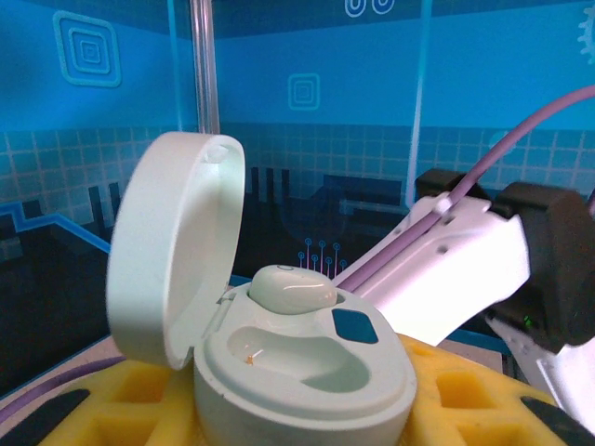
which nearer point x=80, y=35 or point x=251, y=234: point x=80, y=35
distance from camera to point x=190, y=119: 873 millimetres
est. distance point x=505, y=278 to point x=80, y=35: 743 millimetres
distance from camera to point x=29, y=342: 615 millimetres
